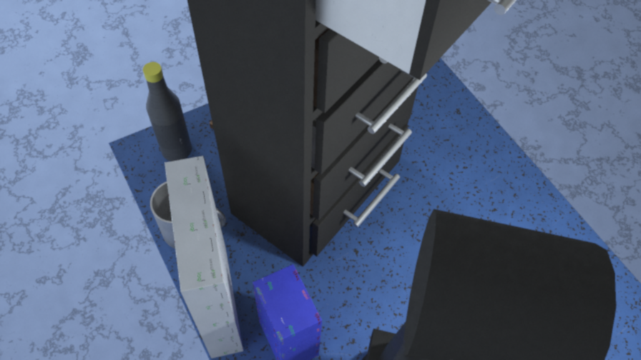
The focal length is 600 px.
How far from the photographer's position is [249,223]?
1082mm

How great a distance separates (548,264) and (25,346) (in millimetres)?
1842

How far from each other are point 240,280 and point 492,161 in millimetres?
544

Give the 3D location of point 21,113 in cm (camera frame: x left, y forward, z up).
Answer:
(112.1, 225.5, 25.1)

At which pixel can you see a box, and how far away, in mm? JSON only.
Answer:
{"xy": [287, 315], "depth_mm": 828}

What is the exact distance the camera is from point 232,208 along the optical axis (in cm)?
108.0

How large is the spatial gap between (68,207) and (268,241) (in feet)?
4.061

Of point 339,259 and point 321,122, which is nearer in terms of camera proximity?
point 321,122

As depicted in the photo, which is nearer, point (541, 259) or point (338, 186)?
point (541, 259)

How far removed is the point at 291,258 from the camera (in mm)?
1063

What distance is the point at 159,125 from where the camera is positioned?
1.067 metres

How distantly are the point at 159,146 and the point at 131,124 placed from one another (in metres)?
1.174

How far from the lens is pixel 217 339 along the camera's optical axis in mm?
898

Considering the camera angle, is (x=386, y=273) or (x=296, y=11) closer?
(x=296, y=11)

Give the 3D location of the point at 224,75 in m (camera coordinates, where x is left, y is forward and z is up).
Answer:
(0.120, 0.748, 0.130)

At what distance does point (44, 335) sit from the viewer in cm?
181.7

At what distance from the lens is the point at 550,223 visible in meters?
1.116

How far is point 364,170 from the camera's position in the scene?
100.9cm

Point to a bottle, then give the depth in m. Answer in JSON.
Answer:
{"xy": [166, 116], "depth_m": 1.047}
